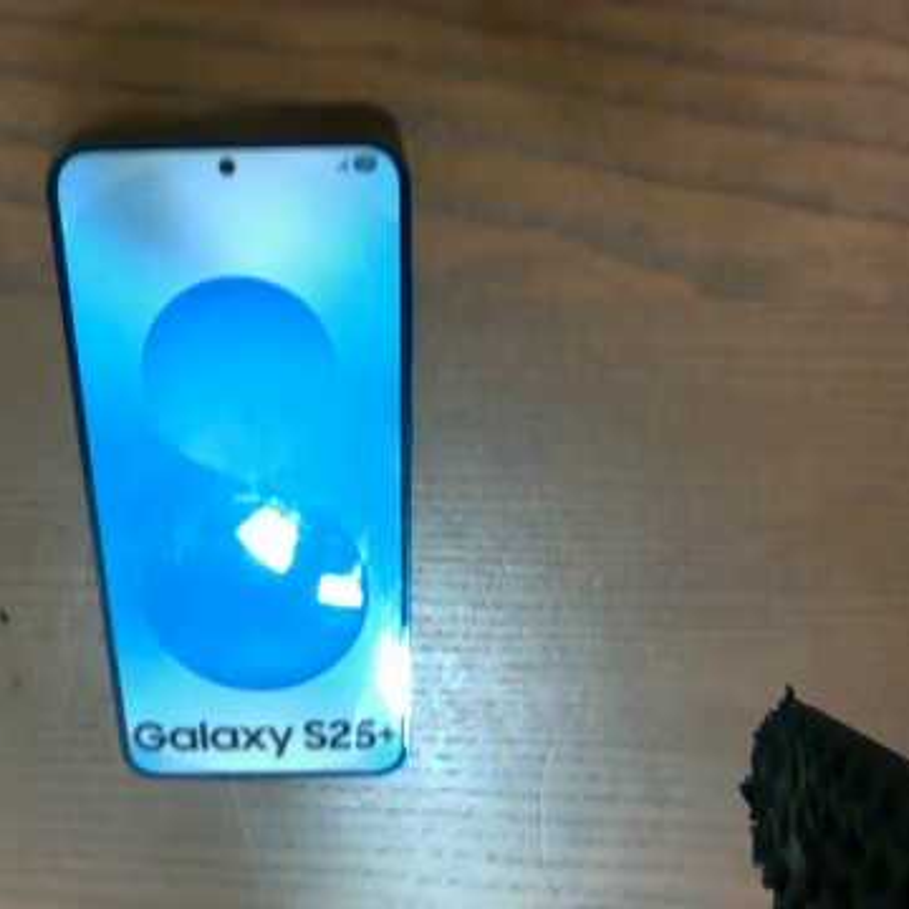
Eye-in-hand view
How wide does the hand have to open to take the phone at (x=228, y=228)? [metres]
0.073 m.
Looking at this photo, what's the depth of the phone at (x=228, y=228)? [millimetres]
170 mm.
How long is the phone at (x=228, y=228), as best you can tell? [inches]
6.1 in.
